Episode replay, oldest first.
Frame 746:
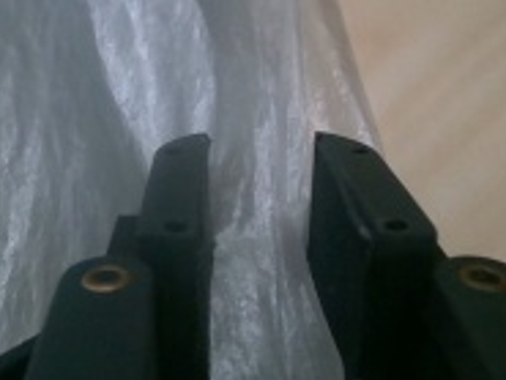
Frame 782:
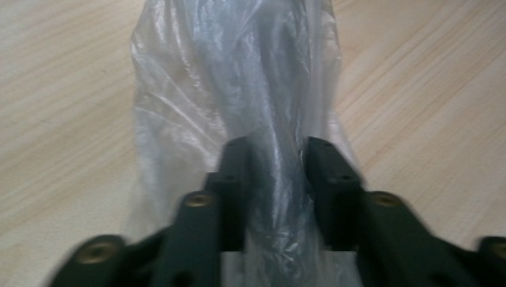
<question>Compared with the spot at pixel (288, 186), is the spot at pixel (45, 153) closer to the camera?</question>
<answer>no</answer>
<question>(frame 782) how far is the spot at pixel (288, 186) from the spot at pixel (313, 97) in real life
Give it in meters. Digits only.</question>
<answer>0.045</answer>
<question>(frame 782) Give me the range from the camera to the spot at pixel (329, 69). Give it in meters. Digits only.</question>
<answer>0.126</answer>
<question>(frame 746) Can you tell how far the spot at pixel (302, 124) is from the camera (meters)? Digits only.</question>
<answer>0.112</answer>
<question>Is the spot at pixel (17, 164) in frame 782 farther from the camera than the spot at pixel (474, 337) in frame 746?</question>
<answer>yes</answer>
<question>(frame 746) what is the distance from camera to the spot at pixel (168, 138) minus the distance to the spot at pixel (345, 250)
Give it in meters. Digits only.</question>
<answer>0.025</answer>
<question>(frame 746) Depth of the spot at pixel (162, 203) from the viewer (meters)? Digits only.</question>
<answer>0.082</answer>
